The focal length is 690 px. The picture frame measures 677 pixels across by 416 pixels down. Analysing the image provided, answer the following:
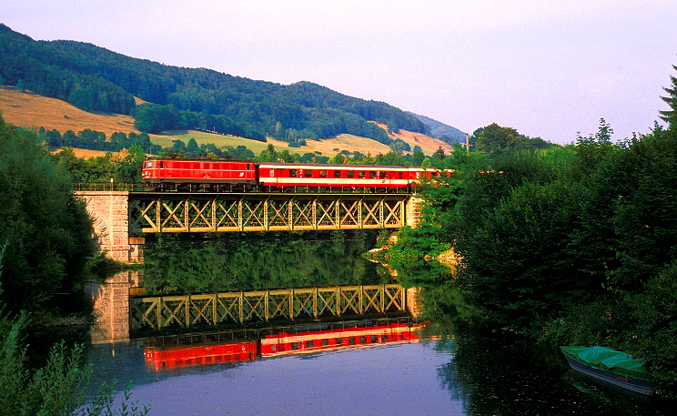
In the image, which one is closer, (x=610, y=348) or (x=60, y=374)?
(x=60, y=374)

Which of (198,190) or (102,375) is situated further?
(198,190)

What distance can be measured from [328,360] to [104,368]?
35.2ft

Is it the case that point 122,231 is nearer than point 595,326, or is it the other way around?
point 595,326

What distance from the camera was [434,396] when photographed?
2794 centimetres

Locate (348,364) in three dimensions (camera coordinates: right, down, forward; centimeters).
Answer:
(51, 767, 3372)

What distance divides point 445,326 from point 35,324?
24.1m

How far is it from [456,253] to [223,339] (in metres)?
31.2

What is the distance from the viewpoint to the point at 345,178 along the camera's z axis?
78938 millimetres

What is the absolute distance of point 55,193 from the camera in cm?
4734

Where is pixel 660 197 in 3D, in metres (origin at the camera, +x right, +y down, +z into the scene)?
(13.97, -0.47, 29.89)

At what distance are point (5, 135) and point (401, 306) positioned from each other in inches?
1121

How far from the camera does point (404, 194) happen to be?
259ft

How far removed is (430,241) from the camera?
7512cm

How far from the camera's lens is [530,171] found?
192ft

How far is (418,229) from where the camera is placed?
7544 centimetres

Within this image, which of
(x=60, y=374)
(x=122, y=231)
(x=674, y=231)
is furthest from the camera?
(x=122, y=231)

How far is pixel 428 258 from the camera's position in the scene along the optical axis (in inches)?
2990

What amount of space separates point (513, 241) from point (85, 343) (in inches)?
947

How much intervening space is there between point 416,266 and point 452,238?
204 inches

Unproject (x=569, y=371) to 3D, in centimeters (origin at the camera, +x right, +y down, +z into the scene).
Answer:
(1037, 736, 3094)

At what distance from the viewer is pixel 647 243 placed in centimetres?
3009

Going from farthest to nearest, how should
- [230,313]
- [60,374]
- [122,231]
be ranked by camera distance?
[122,231], [230,313], [60,374]
